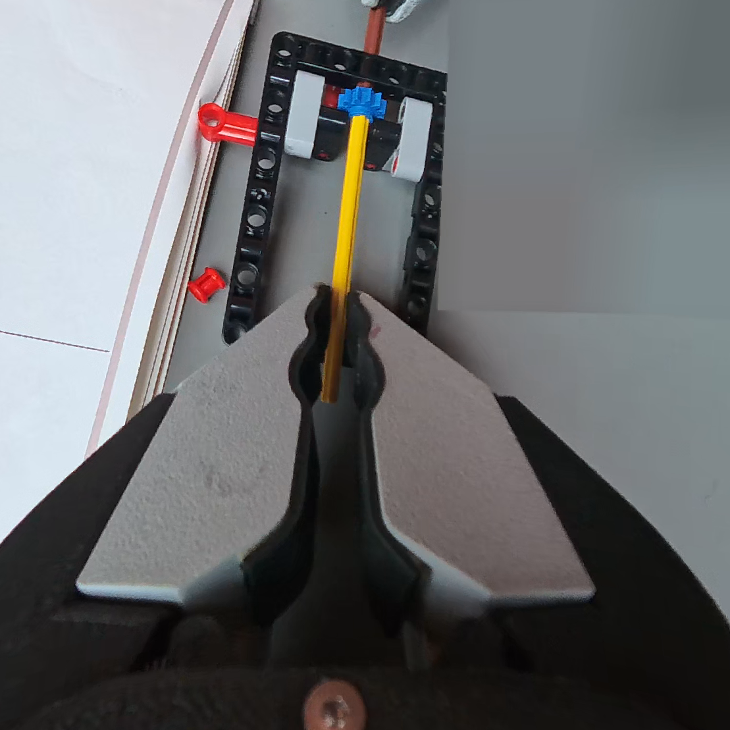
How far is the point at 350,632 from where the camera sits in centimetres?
13.9

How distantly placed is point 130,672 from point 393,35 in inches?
7.86

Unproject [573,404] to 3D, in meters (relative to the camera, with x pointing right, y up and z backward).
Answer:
(0.064, -0.012, -0.170)

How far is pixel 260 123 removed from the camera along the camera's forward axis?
5.54 inches

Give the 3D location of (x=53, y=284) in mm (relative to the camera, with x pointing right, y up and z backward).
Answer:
(-83, 21, -135)

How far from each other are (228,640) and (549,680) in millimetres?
34

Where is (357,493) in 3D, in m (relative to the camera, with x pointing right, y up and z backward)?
(-0.003, -0.035, -0.147)

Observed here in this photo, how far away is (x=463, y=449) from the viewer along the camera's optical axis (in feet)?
0.282

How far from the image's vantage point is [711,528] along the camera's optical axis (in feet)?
0.564

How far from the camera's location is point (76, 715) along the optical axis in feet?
0.163

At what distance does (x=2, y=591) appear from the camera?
6.3cm

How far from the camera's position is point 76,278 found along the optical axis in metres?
0.137

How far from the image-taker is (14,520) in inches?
4.86

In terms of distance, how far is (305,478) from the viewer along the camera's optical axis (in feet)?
0.264
